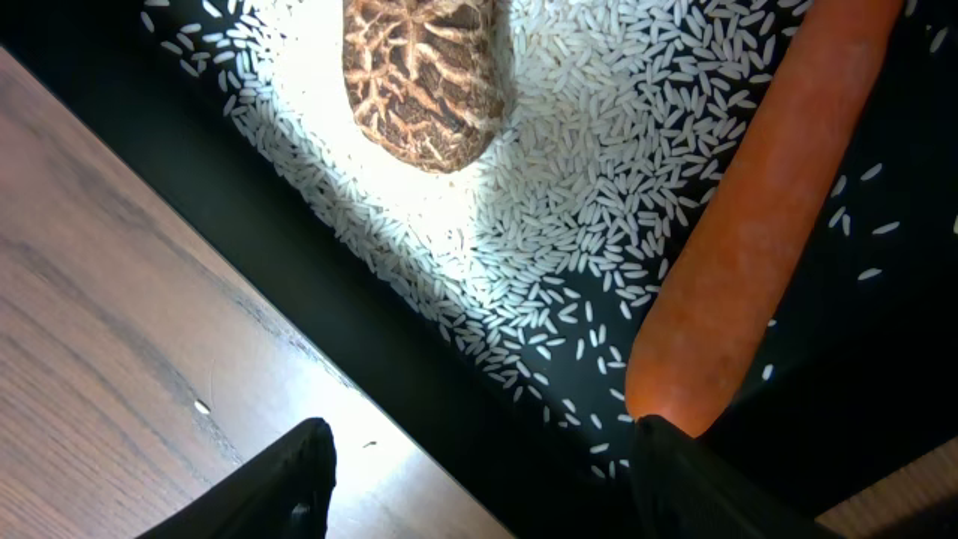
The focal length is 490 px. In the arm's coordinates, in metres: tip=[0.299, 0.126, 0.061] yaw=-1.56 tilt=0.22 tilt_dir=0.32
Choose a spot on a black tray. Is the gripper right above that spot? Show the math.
Black tray: at (819, 428)
Spot straight below the gripper: (494, 322)
Error right in the image ≈ 0.096 m
Error up in the image ≈ -0.022 m
Image right, in the arm's axes = (cos(yaw), sin(yaw)) = (cos(-1.56), sin(-1.56)) = (0.011, -1.000)
Image up, in the arm's axes = (-sin(yaw), cos(yaw)) = (1.000, 0.011)
Move = error right * image right + error up * image up = 0.096 * (0.011, -1.000) + (-0.022) * (1.000, 0.011) = (-0.021, -0.096) m
Goal = tip + move = (0.299, 0.126) + (-0.021, -0.096) = (0.278, 0.030) m
Distance to move = sqrt((-0.021)^2 + (-0.096)^2) = 0.098 m
Lined up (within 0.02 m)? 0.098 >= 0.02, so no
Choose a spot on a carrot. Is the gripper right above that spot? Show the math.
Carrot: at (713, 309)
Spot straight below the gripper: (494, 322)
Error right in the image ≈ 0.059 m
Error up in the image ≈ 0.015 m
Image right, in the arm's axes = (cos(yaw), sin(yaw)) = (cos(-1.56), sin(-1.56)) = (0.011, -1.000)
Image up, in the arm's axes = (-sin(yaw), cos(yaw)) = (1.000, 0.011)
Move = error right * image right + error up * image up = 0.059 * (0.011, -1.000) + 0.015 * (1.000, 0.011) = (0.016, -0.059) m
Goal = tip + move = (0.299, 0.126) + (0.016, -0.059) = (0.315, 0.067) m
Distance to move = sqrt(0.016^2 + (-0.059)^2) = 0.061 m
Lined up (within 0.02 m)? 0.061 >= 0.02, so no
